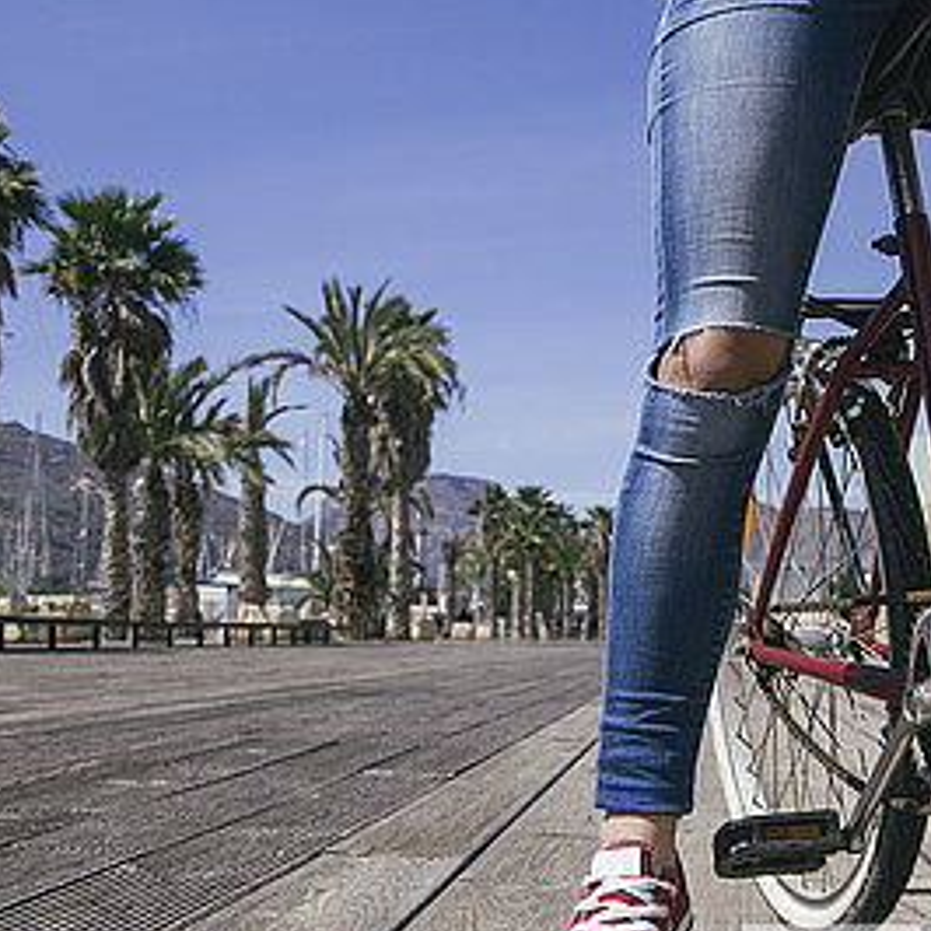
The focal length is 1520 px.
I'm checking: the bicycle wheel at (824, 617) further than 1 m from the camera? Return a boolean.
true
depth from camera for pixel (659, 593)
approx. 1.55 m
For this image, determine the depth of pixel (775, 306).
approx. 1.48 m
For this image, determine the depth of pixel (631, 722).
approx. 1.56 m
